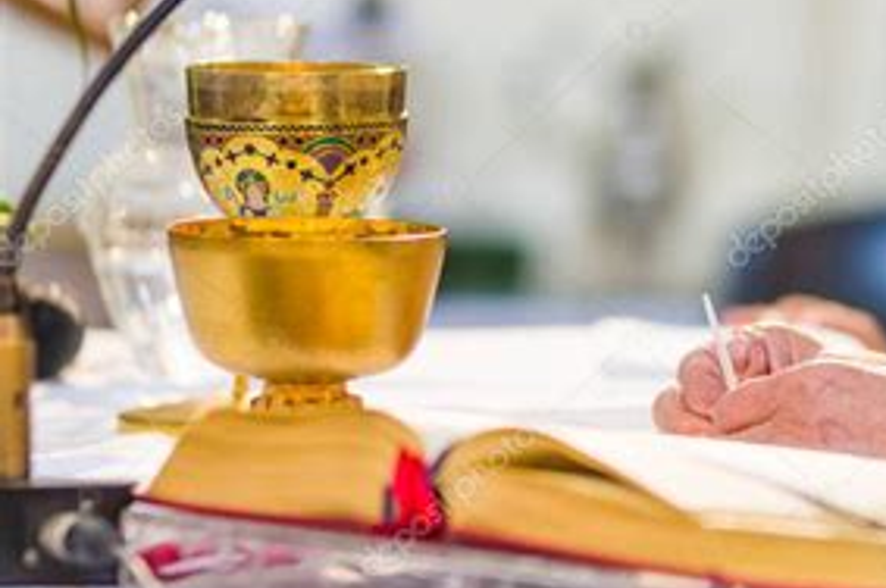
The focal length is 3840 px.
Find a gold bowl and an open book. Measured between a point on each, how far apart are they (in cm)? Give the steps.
Gold bowl: at (305, 298), depth ≈ 164.7 cm
Open book: at (680, 511), depth ≈ 154.3 cm
Difference in the image plane ≈ 18.3 cm
Depth difference = 164.7 − 154.3 = 10.4 cm
Straight-line distance = √(difference in the image plane² + depth difference²) = √(18.3² + 10.4²) = 21.0 cm
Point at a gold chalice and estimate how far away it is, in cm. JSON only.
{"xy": [286, 157], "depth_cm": 169.5}
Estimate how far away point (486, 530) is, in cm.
156.8
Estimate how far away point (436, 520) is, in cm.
159.0
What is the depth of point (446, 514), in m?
1.586
